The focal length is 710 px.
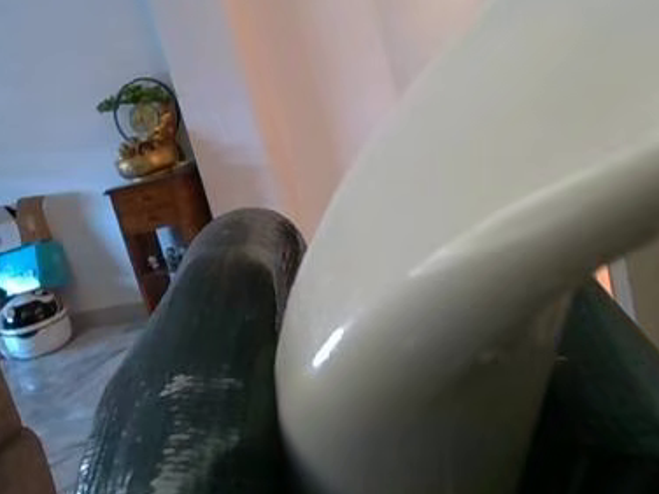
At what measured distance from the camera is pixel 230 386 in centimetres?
6.1

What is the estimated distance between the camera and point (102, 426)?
60mm

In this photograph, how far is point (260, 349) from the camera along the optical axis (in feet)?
0.210

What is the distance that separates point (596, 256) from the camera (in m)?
0.060

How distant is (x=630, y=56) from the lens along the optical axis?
0.198 ft
